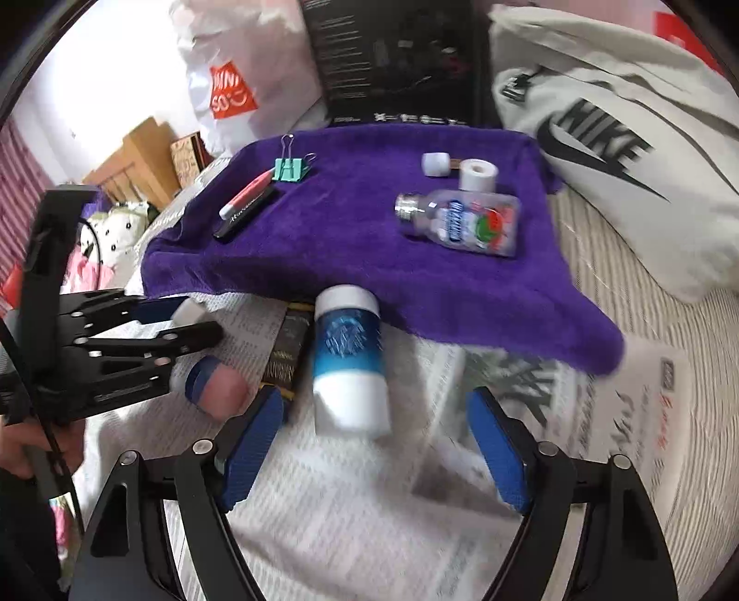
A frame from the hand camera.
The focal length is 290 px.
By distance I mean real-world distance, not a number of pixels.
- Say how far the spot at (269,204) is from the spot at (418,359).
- It's about 21.7 cm.
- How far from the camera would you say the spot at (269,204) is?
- It's about 25.9 cm away.
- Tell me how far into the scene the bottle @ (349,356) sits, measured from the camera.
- 12.8 cm or so.
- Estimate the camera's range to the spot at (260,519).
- I'd say 11.7 cm.
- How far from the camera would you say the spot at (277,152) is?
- Estimated at 29.4 cm.
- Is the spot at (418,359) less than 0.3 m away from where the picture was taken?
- yes
